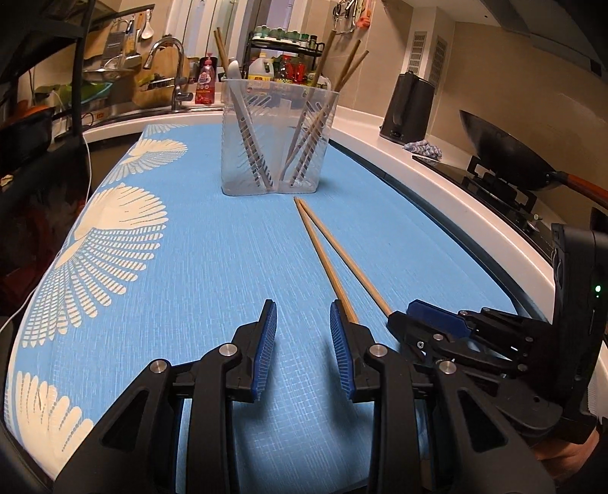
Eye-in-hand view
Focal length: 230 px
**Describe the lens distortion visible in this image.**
Wide-angle, with curved edges

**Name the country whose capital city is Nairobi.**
Kenya

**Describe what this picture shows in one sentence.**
Black gripper jaws with blue pads reach over a blue patterned surface in a kitchen, with two wooden chopsticks lying near a clear plastic container that holds more sticks.

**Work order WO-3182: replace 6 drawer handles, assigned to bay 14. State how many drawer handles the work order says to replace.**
6 drawer handles

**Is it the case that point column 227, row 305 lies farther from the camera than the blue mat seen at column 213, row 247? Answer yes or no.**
No

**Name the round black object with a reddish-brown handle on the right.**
A wok

